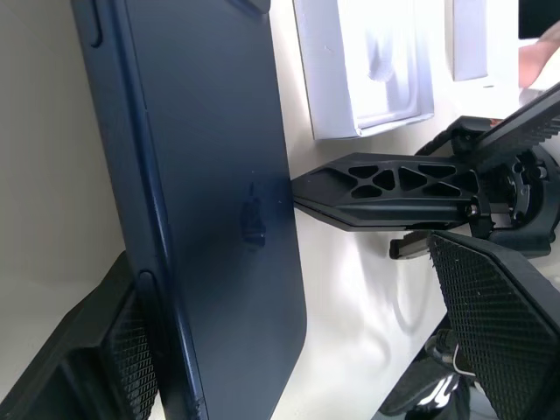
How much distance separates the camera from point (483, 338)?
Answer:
~73 millimeters
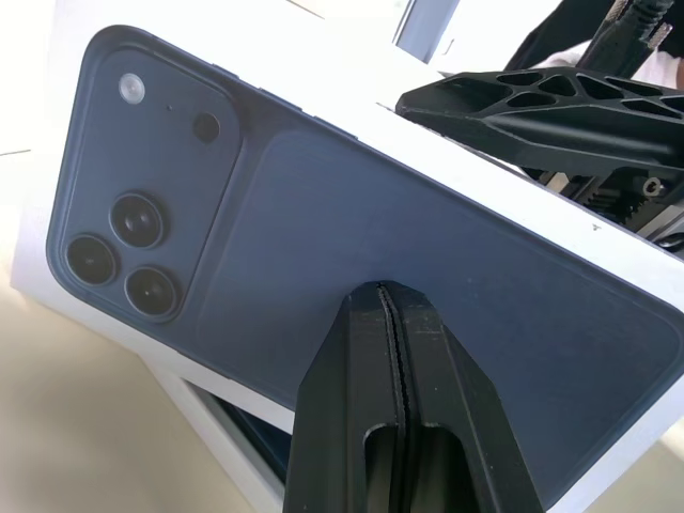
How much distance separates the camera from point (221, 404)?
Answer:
~133 millimeters
